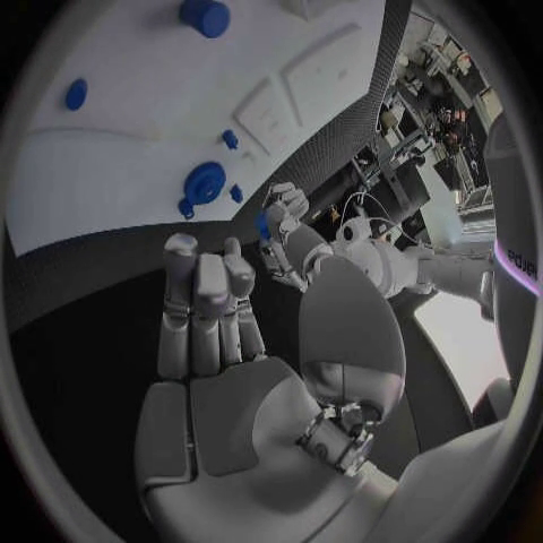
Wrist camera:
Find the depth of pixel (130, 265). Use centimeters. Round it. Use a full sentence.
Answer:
Seen from the camera, pixel (130, 265) lies at a depth of 21 centimeters.
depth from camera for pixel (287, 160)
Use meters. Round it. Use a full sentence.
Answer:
Seen from the camera, pixel (287, 160) lies at a depth of 0.29 meters.
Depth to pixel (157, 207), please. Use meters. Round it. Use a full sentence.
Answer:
In this image, the depth of pixel (157, 207) is roughly 0.17 meters.
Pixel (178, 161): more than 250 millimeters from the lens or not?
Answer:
Nope
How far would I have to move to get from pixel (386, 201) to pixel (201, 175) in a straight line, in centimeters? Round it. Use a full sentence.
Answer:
The estimated distance from pixel (201, 175) to pixel (386, 201) is 131 centimeters.
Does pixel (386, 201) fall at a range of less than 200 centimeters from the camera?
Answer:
Yep
